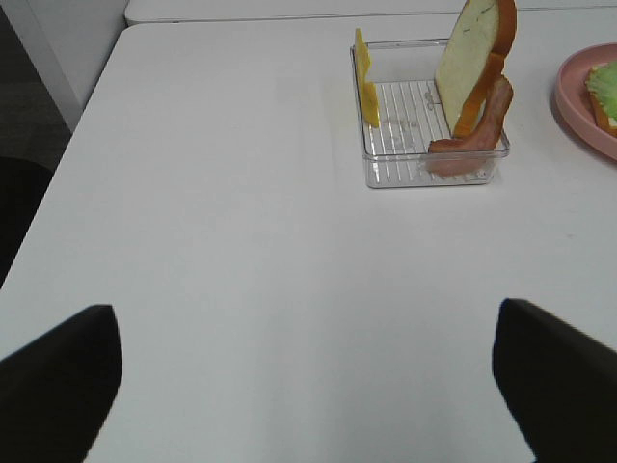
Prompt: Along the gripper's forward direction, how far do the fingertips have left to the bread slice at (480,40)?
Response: 38.6 cm

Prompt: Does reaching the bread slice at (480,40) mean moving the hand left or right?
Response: right

